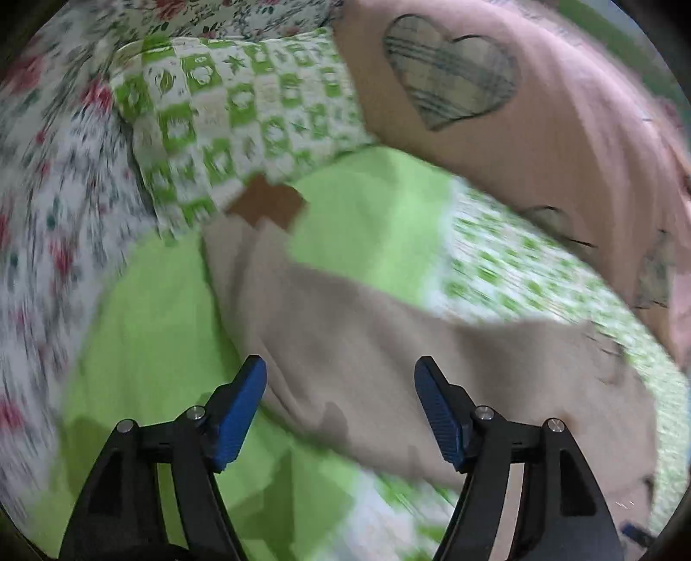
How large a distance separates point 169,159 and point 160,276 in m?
0.112

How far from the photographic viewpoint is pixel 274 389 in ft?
0.528

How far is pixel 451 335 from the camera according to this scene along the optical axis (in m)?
0.216

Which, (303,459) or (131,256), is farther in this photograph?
(131,256)

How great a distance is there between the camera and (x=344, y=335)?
19.6cm

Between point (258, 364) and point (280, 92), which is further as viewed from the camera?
point (280, 92)

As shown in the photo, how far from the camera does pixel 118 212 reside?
194 millimetres

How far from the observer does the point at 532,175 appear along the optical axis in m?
0.304

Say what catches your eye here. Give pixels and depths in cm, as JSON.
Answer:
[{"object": "pink heart-print quilt", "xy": [540, 130], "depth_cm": 25.1}, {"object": "checked pillow", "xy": [242, 112], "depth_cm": 22.0}, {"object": "plain green strip", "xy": [380, 207], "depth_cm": 30.1}]

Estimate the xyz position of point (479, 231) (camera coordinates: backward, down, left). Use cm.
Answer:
(-30.9, -7.6, -18.2)

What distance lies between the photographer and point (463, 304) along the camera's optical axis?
0.778 feet

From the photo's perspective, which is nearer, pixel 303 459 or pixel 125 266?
pixel 303 459

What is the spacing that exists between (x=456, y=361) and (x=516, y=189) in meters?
0.313

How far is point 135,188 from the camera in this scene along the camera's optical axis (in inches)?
7.73

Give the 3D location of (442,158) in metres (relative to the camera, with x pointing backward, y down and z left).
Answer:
(-0.363, -0.208, -0.162)

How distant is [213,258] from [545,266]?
42.5 cm

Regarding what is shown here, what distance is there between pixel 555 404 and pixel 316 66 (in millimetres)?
485

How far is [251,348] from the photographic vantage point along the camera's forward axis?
0.565 ft
